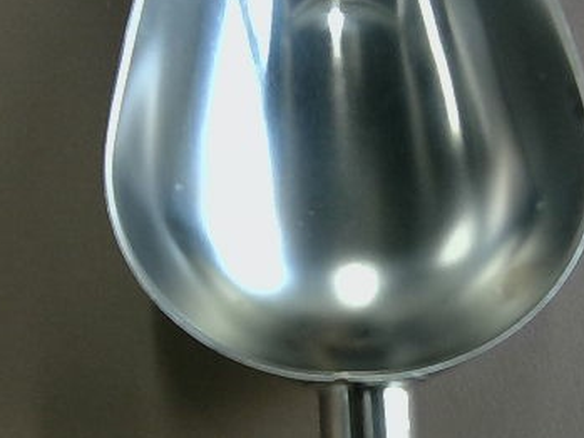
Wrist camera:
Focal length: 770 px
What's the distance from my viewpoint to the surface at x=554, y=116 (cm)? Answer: 16 centimeters
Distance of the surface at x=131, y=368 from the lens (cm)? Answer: 19 centimeters
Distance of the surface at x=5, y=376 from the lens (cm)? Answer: 19 centimeters
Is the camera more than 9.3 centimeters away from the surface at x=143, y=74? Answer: yes
